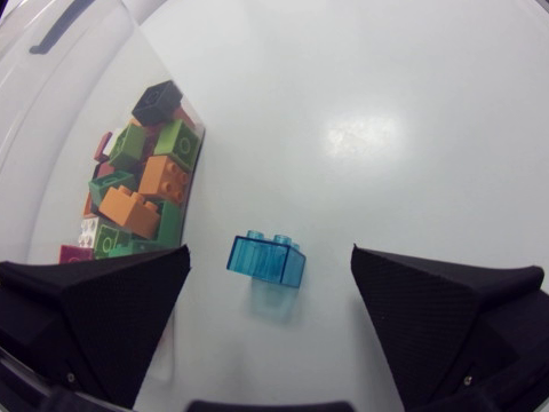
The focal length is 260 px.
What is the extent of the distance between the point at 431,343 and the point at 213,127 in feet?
0.72

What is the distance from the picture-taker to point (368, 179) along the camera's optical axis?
151mm

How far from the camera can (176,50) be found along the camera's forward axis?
32.3 centimetres

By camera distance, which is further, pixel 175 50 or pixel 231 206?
pixel 175 50

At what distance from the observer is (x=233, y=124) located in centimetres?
21.1

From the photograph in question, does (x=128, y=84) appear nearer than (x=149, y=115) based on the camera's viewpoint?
Yes

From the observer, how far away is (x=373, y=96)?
0.557ft

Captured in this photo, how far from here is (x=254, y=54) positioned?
9.46 inches

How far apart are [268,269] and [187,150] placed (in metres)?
0.12

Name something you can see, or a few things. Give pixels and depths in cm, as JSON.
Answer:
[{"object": "loose brick", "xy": [267, 258], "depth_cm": 12.7}]

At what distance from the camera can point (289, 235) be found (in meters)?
0.16

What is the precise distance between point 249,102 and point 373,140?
11.4cm

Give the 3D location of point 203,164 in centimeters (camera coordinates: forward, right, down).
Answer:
(20.6, -5.9, -3.4)

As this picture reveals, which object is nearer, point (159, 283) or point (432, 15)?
point (159, 283)

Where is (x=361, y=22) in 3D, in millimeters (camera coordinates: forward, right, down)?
(204, 91, -184)

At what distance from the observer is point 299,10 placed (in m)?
0.25

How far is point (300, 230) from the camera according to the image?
0.513ft
